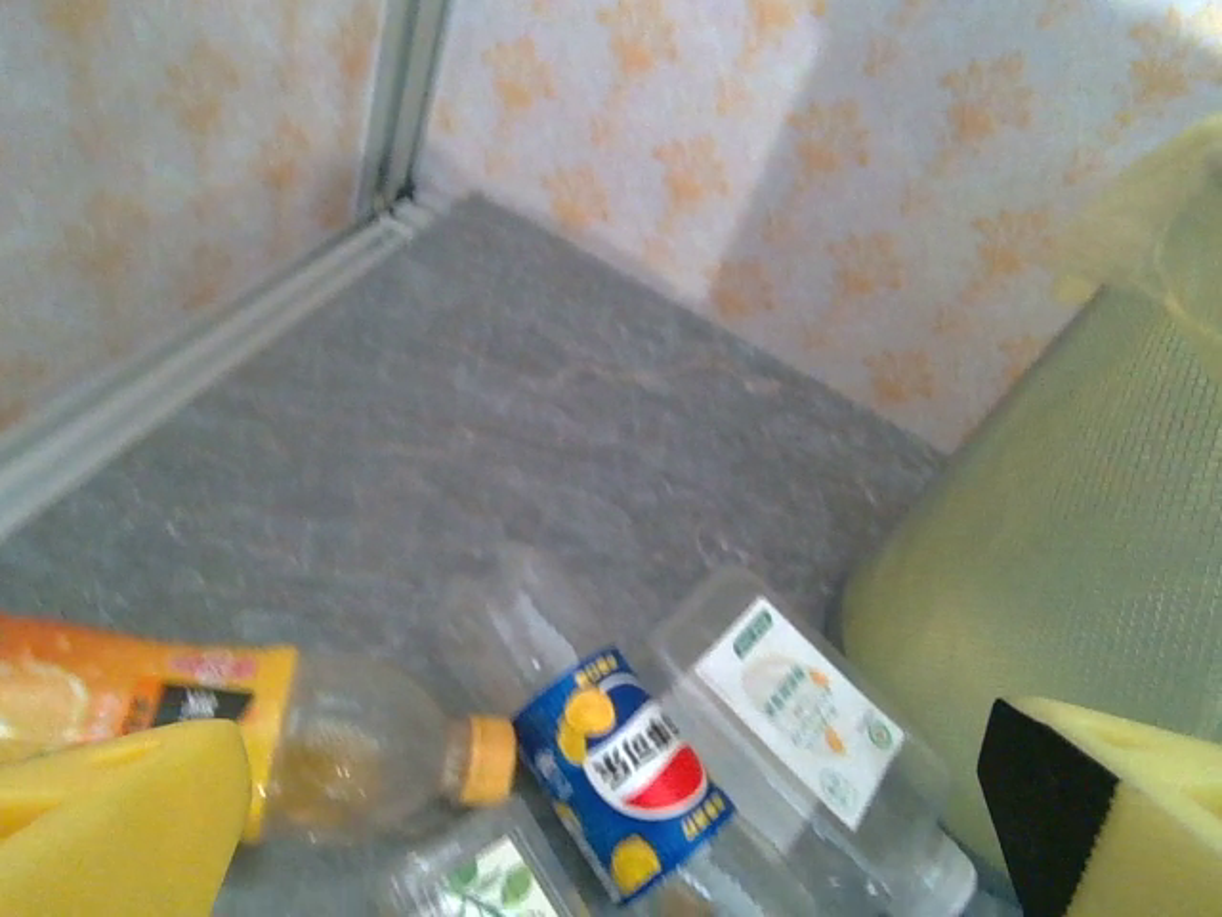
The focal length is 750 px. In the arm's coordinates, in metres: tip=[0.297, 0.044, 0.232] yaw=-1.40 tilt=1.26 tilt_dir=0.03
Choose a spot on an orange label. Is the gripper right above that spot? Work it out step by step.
Orange label: pixel (79, 682)
Spot straight below the gripper: below the picture
Error right in the picture ≈ -0.104 m
Error up in the picture ≈ 0.067 m
Picture right, in the arm's axes = (cos(yaw), sin(yaw)) = (cos(-1.40), sin(-1.40)) = (0.170, -0.985)
Picture up, in the arm's axes = (-sin(yaw), cos(yaw)) = (0.985, 0.170)
Move = error right × picture right + error up × picture up = -0.104 × (0.170, -0.985) + 0.067 × (0.985, 0.170) = (0.048, 0.114) m
New position = tip + move = (0.297, 0.044) + (0.048, 0.114) = (0.345, 0.158) m
Length of the move = √(0.048² + 0.114²) = 0.124 m
Lined up (within 0.02 m)? 0.124 ≥ 0.02, so no
